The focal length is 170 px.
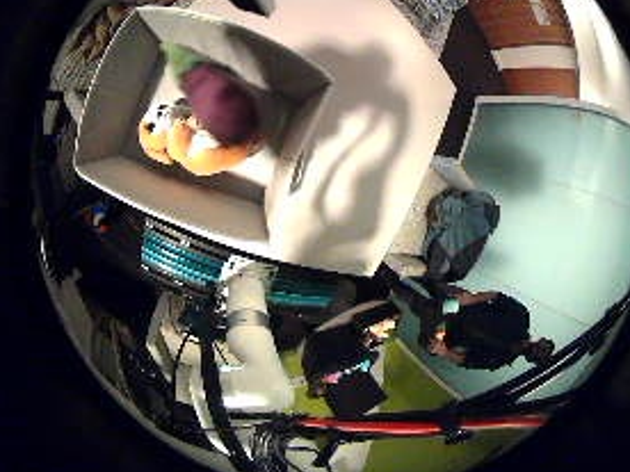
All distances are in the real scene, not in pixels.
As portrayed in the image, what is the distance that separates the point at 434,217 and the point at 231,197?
1.184 meters

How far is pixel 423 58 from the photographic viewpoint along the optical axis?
0.264m

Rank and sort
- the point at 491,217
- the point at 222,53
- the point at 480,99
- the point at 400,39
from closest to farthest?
the point at 222,53 → the point at 400,39 → the point at 491,217 → the point at 480,99

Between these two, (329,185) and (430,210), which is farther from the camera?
(430,210)

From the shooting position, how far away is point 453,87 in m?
0.342

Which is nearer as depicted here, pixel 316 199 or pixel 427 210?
pixel 316 199

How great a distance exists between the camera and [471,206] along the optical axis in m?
0.967

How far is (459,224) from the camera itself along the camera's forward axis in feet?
3.410

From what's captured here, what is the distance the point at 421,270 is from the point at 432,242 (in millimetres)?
257

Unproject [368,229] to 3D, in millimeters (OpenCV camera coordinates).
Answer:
(154, -16, 484)

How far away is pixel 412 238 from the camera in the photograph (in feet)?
3.564

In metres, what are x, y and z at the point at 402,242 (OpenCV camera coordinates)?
(0.578, 0.070, 1.068)

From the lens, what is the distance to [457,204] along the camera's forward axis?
3.048 ft

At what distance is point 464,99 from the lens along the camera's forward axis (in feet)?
4.023

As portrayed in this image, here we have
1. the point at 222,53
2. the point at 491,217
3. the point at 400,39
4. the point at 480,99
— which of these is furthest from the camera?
the point at 480,99

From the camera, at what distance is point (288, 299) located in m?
0.564

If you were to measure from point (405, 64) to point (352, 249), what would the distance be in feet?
1.873

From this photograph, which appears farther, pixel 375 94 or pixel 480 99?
pixel 480 99

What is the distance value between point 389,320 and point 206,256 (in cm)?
121.7

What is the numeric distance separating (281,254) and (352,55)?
508mm

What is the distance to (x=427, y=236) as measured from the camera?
1136 mm

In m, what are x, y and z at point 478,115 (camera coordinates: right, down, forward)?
(2.347, -1.564, 1.303)

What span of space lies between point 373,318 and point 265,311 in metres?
0.972
